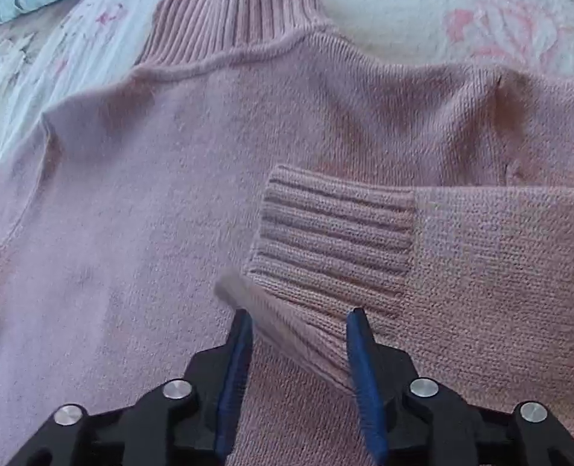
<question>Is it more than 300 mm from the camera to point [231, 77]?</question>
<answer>No.</answer>
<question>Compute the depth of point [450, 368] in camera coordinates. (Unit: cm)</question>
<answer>12.6 cm.</answer>
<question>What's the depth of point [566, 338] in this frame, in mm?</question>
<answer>107 mm.</answer>
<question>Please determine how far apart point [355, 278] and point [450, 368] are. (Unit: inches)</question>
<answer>2.1 in.</answer>
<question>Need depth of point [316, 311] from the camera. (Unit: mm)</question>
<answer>153 mm.</answer>
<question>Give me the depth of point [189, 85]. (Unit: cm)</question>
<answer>21.8 cm.</answer>
